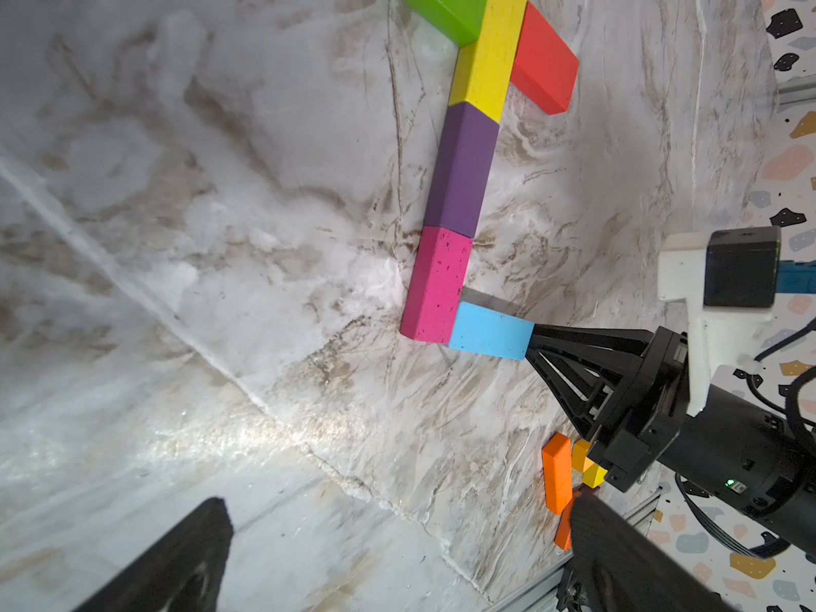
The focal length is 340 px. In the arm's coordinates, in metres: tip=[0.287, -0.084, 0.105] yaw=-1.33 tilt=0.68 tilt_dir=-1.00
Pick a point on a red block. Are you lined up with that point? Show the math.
Red block: pixel (546, 65)
Where the gripper would land, going straight down: (283, 386)
Gap right in the picture ≈ 0.167 m
Gap up in the picture ≈ 0.156 m
Picture right, in the arm's axes = (cos(yaw), sin(yaw)) = (cos(-1.33), sin(-1.33)) = (0.238, -0.971)
Picture up, in the arm's axes = (-sin(yaw), cos(yaw)) = (0.971, 0.238)
Move = gap right × picture right + gap up × picture up = 0.167 × (0.238, -0.971) + 0.156 × (0.971, 0.238) = (0.191, -0.125) m
Target = tip + move = (0.287, -0.084) + (0.191, -0.125) = (0.478, -0.209) m
Length of the move = √(0.191² + (-0.125)²) = 0.228 m
Lined up (within 0.02 m)? 0.228 ≥ 0.02, so no
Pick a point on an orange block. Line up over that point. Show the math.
Orange block: pixel (557, 453)
Where the gripper would land, going straight down: (283, 386)
Gap right in the picture ≈ 0.250 m
Gap up in the picture ≈ -0.136 m
Picture right, in the arm's axes = (cos(yaw), sin(yaw)) = (cos(-1.33), sin(-1.33)) = (0.238, -0.971)
Picture up, in the arm's axes = (-sin(yaw), cos(yaw)) = (0.971, 0.238)
Move = gap right × picture right + gap up × picture up = 0.250 × (0.238, -0.971) + (-0.136) × (0.971, 0.238) = (-0.073, -0.275) m
Target = tip + move = (0.287, -0.084) + (-0.073, -0.275) = (0.214, -0.359) m
Length of the move = √((-0.073)² + (-0.275)²) = 0.285 m
Lined up to begin with (within 0.02 m)? 0.285 ≥ 0.02, so no
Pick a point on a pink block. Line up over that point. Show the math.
Pink block: pixel (438, 271)
Where the gripper would land, going straight down: (283, 386)
Gap right in the picture ≈ 0.085 m
Gap up in the picture ≈ 0.047 m
Picture right, in the arm's axes = (cos(yaw), sin(yaw)) = (cos(-1.33), sin(-1.33)) = (0.238, -0.971)
Picture up, in the arm's axes = (-sin(yaw), cos(yaw)) = (0.971, 0.238)
Move = gap right × picture right + gap up × picture up = 0.085 × (0.238, -0.971) + 0.047 × (0.971, 0.238) = (0.066, -0.071) m
Target = tip + move = (0.287, -0.084) + (0.066, -0.071) = (0.353, -0.155) m
Length of the move = √(0.066² + (-0.071)²) = 0.097 m
Lined up to begin with (within 0.02 m)? 0.097 ≥ 0.02, so no
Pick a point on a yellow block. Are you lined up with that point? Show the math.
Yellow block: pixel (485, 60)
Where the gripper would land, going straight down: (283, 386)
Gap right in the picture ≈ 0.113 m
Gap up in the picture ≈ 0.147 m
Picture right, in the arm's axes = (cos(yaw), sin(yaw)) = (cos(-1.33), sin(-1.33)) = (0.238, -0.971)
Picture up, in the arm's axes = (-sin(yaw), cos(yaw)) = (0.971, 0.238)
Move = gap right × picture right + gap up × picture up = 0.113 × (0.238, -0.971) + 0.147 × (0.971, 0.238) = (0.170, -0.075) m
Target = tip + move = (0.287, -0.084) + (0.170, -0.075) = (0.457, -0.159) m
Length of the move = √(0.170² + (-0.075)²) = 0.186 m
Lined up (within 0.02 m)? 0.186 ≥ 0.02, so no
